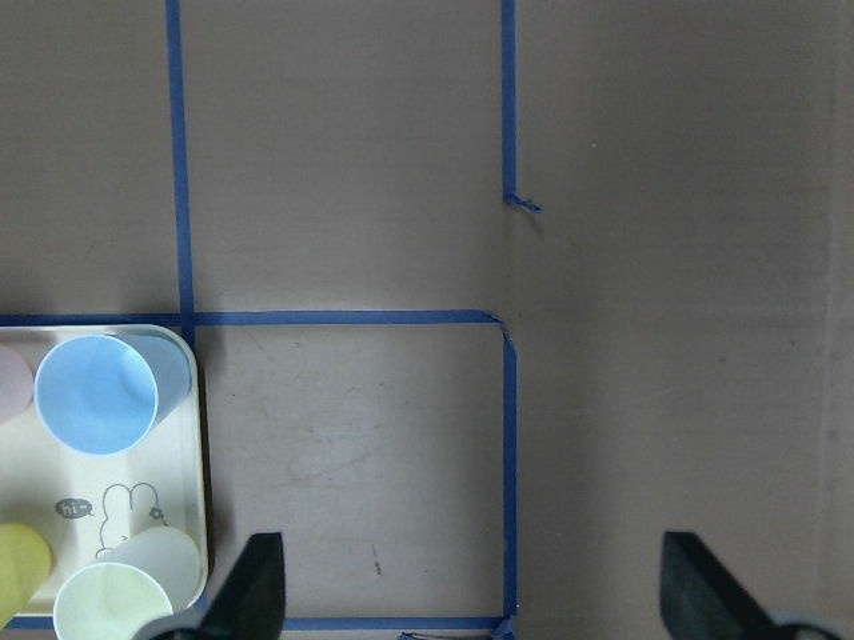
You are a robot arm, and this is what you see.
> Tell me how far the end effector's fingertips are from the white cup at (99, 603). Answer in a sentence.
From the fingertips, the distance to the white cup at (99, 603) comes to 15.4 in.
